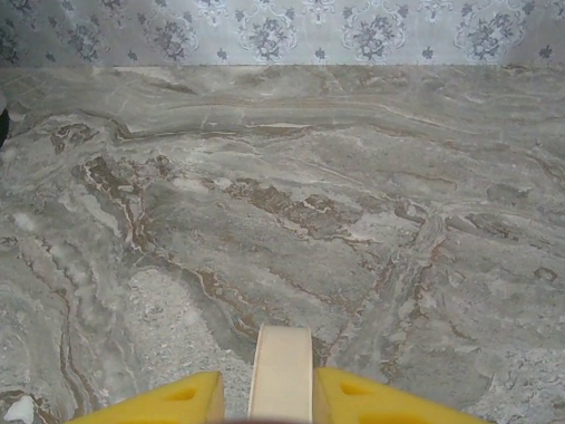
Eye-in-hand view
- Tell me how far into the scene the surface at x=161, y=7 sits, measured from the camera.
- The surface at x=161, y=7 sits about 19.0 in away.
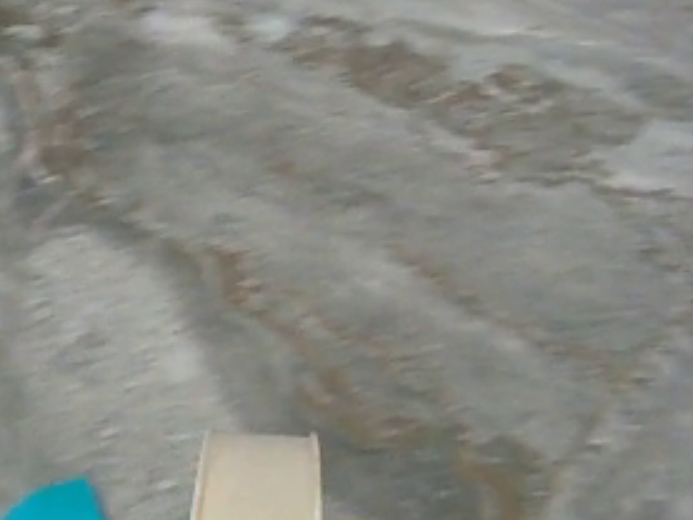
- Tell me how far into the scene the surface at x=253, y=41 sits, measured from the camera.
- The surface at x=253, y=41 sits about 13.5 in away.
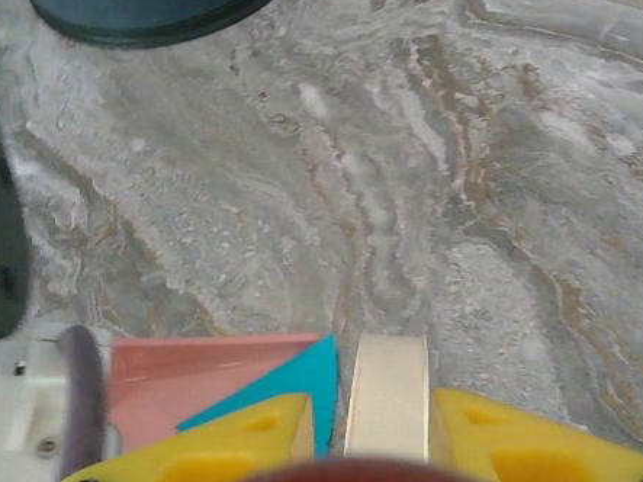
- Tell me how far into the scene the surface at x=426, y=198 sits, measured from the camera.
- The surface at x=426, y=198 sits about 12.4 in away.
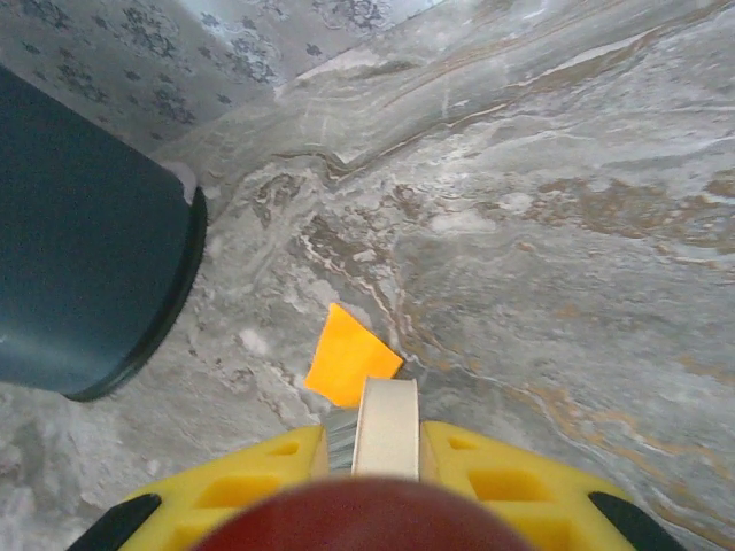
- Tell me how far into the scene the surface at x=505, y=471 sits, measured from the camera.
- The surface at x=505, y=471 sits about 2.8 in away.
